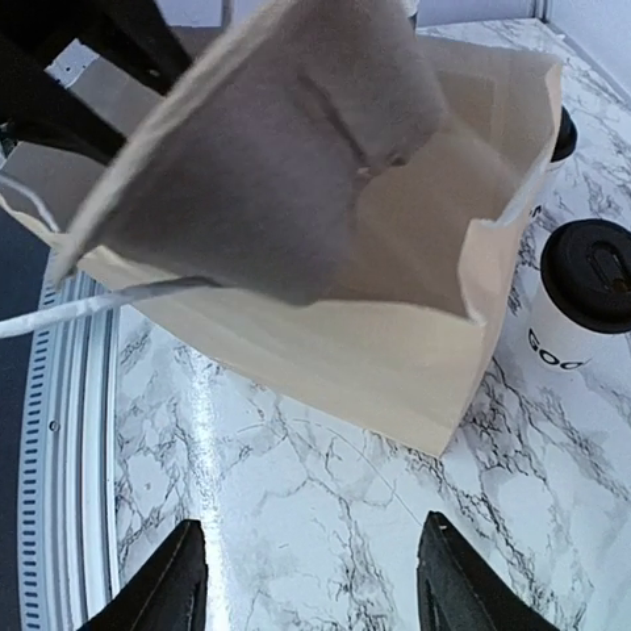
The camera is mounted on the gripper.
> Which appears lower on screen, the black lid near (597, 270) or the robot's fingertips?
the robot's fingertips
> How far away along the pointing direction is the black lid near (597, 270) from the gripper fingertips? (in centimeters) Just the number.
17.6
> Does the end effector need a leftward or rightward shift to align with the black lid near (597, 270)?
right
